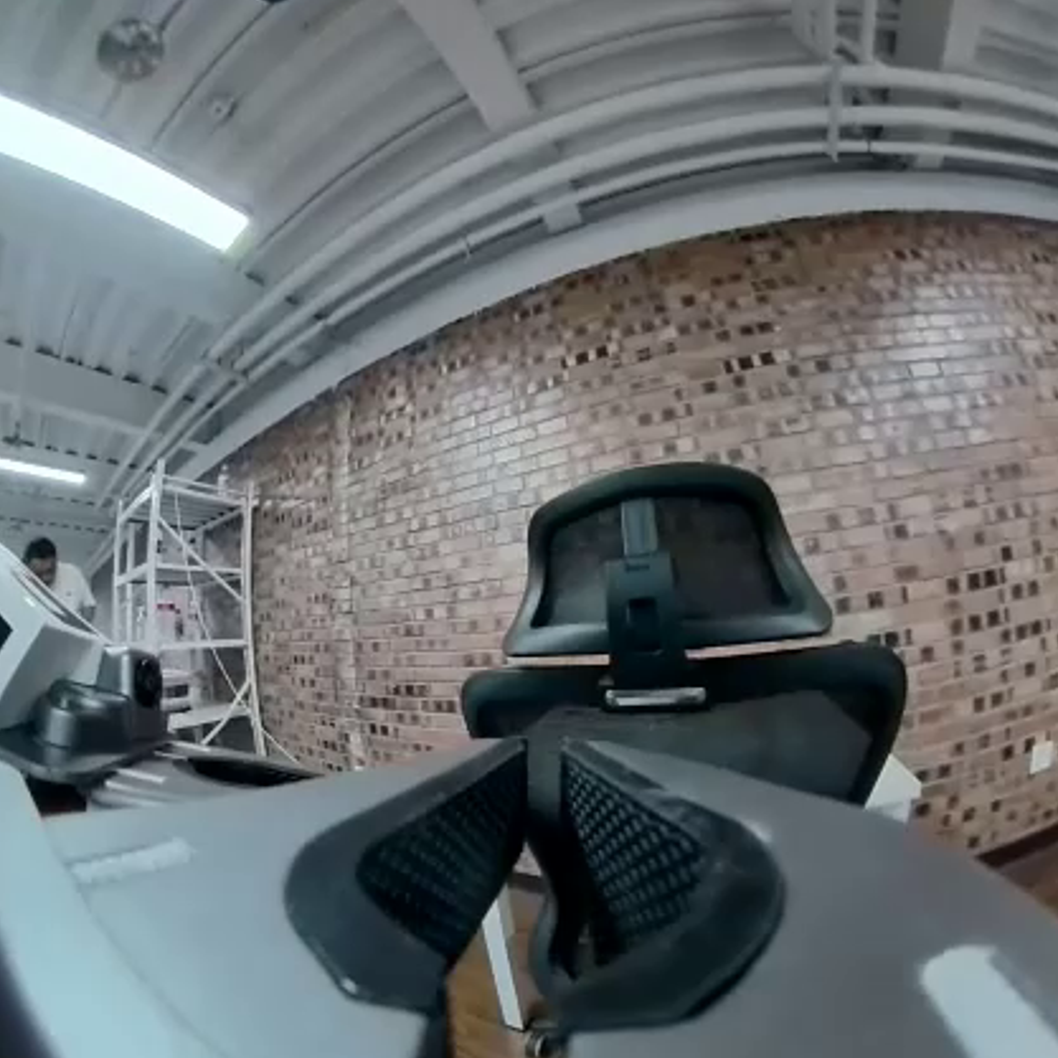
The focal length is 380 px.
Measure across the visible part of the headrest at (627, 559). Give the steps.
True size ≈ 29.0 cm
Opposite edges: (528, 566), (792, 549)
Size in pixels = sqrt((792 - 528)^2 + (566 - 549)^2) = 265 px
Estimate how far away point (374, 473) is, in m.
1.624
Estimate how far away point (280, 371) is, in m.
2.040
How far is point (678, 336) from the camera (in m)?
1.149
